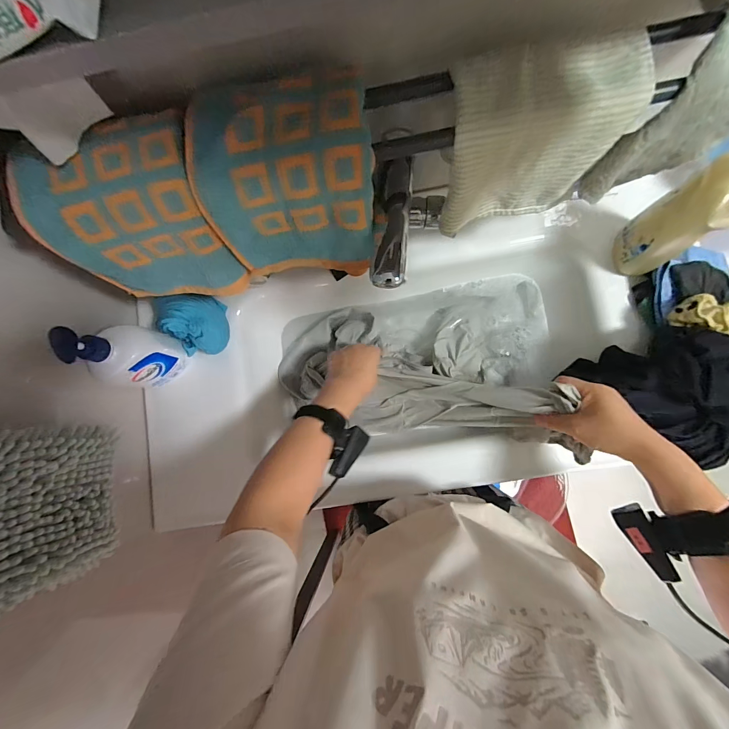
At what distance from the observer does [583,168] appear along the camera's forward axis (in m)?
0.351

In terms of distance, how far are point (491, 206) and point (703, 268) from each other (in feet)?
1.053

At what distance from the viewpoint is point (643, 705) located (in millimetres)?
182

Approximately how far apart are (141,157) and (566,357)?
608 mm

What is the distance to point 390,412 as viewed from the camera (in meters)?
0.569

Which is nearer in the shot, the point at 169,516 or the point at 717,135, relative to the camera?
the point at 717,135

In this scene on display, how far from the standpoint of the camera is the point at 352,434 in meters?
0.448

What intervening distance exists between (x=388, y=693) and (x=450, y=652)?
0.145ft

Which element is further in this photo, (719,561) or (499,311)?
(499,311)

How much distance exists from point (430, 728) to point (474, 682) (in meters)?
0.041

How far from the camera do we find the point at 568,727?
16.9 centimetres

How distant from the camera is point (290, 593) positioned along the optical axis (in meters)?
0.254

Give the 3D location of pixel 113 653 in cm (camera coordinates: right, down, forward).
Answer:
(-30.9, 35.5, 40.1)

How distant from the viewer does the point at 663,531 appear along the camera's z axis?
332 millimetres

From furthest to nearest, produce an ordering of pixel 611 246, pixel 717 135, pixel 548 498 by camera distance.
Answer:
pixel 548 498
pixel 611 246
pixel 717 135

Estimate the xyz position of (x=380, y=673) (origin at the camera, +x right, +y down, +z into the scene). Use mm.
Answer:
(9, 181, 193)

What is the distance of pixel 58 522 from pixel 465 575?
38.8cm

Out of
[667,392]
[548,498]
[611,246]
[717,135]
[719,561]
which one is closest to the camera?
[719,561]

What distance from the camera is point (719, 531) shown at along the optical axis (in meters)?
0.297

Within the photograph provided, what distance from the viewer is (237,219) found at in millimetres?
329

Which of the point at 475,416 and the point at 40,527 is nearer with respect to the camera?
the point at 40,527

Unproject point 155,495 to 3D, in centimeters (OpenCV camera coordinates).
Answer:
(-33.6, 21.0, 52.9)

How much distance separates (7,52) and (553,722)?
0.456 metres
